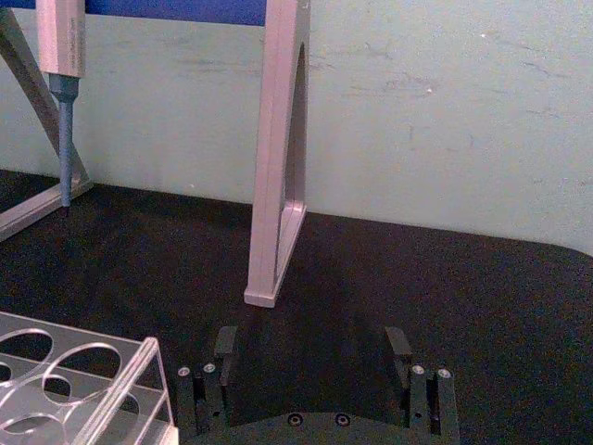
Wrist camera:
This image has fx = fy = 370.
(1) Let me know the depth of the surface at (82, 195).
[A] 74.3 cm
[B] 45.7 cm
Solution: [B]
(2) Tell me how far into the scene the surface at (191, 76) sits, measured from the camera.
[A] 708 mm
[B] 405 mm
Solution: [B]
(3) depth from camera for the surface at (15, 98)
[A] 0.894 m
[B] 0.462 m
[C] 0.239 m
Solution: [B]
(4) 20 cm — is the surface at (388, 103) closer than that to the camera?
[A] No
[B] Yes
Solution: [A]
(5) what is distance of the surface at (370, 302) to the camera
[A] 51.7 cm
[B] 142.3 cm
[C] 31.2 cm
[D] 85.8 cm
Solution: [C]
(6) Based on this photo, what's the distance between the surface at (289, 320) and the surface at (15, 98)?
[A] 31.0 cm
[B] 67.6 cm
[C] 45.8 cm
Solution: [C]
